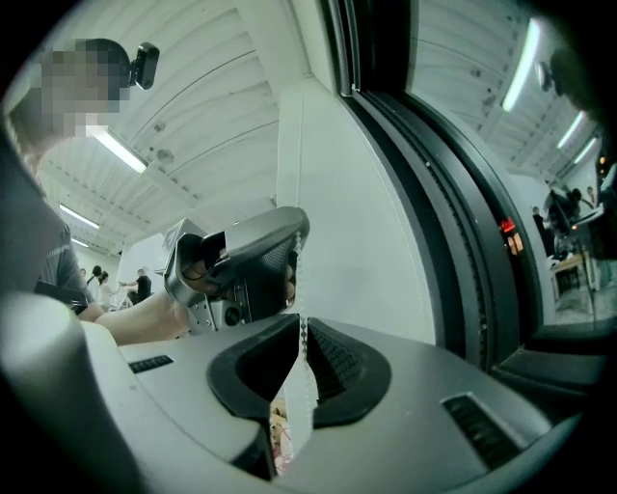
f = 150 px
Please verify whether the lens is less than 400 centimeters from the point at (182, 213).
Yes
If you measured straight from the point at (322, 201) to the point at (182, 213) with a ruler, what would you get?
281.8 centimeters
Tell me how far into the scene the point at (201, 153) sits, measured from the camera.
133.8 centimeters
